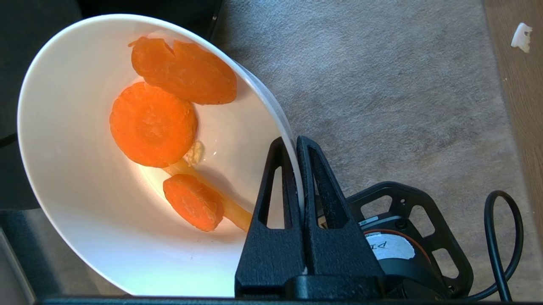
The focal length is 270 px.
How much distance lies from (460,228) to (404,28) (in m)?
0.607

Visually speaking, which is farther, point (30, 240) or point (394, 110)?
point (30, 240)

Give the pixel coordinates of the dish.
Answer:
(85, 220)

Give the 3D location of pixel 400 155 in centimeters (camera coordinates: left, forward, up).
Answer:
(-36.9, 79.7, -0.6)

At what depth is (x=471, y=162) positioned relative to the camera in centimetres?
77.4

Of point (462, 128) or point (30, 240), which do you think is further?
point (30, 240)

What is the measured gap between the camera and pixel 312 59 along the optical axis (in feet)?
2.528

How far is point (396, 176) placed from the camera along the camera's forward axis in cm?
81.2

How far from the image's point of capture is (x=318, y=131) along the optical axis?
819 mm

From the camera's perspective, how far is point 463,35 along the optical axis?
708 mm

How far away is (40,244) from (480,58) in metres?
1.631

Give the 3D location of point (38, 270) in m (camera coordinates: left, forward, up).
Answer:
(0.963, 1.108, -0.482)

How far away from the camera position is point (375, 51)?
0.746m

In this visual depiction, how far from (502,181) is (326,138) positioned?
51.3 cm

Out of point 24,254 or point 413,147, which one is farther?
point 24,254

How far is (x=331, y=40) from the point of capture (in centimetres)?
75.2

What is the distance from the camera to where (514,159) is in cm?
75.8

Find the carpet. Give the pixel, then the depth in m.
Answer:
(382, 85), 0.763 m

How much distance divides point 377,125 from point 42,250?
134.4 cm
